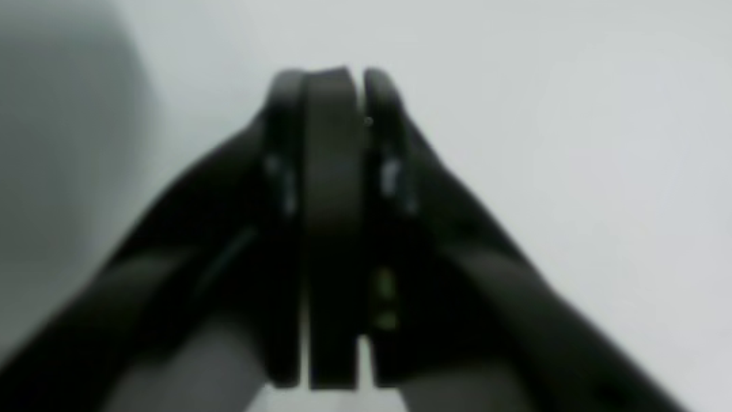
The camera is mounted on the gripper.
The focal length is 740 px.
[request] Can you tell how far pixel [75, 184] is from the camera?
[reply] 19.0cm
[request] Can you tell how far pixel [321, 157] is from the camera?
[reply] 9.6cm
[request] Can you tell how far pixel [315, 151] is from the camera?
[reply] 9.6cm
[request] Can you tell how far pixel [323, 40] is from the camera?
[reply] 18.5cm
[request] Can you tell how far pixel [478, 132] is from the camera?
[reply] 18.0cm
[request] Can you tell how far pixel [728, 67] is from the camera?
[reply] 17.5cm
